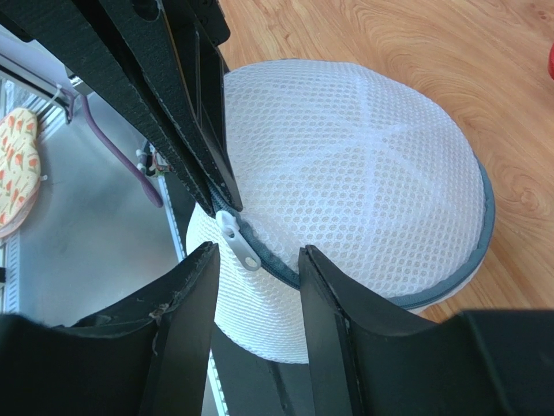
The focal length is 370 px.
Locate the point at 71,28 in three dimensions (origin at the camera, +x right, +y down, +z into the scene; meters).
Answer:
(-0.064, -0.055, 0.111)

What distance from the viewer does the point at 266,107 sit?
0.18 m

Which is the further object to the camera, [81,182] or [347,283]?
[81,182]

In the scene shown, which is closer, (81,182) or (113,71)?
(113,71)

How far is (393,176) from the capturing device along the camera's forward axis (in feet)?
0.58

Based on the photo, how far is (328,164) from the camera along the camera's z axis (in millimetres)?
173

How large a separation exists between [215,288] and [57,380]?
0.10m

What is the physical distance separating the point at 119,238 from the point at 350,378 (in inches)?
19.98

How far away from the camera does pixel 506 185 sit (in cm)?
29.7

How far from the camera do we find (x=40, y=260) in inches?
23.58

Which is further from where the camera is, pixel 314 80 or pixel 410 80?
pixel 410 80

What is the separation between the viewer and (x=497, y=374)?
32 millimetres

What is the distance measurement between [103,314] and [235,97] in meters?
0.14

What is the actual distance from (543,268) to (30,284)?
682mm

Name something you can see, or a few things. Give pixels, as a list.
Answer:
- grey zipper band [487,221]

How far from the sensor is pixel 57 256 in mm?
578

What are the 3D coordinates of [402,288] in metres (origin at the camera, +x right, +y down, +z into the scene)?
(0.055, 0.035, 0.166)

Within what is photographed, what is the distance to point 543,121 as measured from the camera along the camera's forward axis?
29.8cm
